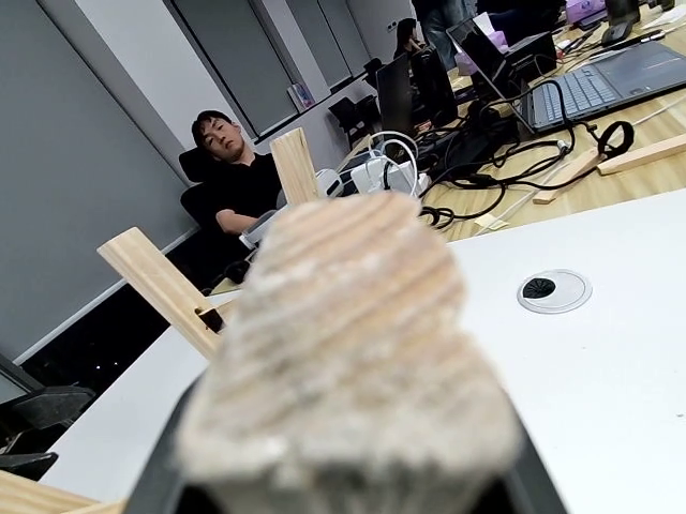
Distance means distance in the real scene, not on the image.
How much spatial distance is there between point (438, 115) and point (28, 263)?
5.425ft

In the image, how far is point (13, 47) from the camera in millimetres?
1304

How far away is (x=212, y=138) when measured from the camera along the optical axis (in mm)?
1477

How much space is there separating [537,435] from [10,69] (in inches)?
82.23

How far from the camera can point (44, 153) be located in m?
1.371

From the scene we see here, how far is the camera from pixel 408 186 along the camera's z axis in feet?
1.886

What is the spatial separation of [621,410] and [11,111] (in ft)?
6.637

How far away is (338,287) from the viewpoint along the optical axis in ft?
0.238

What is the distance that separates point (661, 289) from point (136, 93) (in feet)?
6.446

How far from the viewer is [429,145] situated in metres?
0.831

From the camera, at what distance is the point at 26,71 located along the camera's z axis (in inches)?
52.70

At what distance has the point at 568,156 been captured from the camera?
492 mm

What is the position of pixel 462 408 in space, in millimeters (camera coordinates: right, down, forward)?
(22, 25, 61)

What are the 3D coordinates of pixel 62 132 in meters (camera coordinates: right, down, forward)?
(-1.243, -0.637, 1.431)

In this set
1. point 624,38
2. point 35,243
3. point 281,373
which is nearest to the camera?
point 281,373

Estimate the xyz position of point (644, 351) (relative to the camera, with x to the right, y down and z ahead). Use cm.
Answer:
(20.9, 5.3, 22.4)

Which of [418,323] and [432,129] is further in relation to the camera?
[432,129]

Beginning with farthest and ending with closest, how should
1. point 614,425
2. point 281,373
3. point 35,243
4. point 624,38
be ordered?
1. point 35,243
2. point 624,38
3. point 614,425
4. point 281,373

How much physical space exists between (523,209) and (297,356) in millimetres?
469

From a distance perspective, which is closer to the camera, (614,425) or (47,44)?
(614,425)

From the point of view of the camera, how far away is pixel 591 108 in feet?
1.805

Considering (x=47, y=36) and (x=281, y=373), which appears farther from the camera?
(x=47, y=36)

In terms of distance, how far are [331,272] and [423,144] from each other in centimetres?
89.2
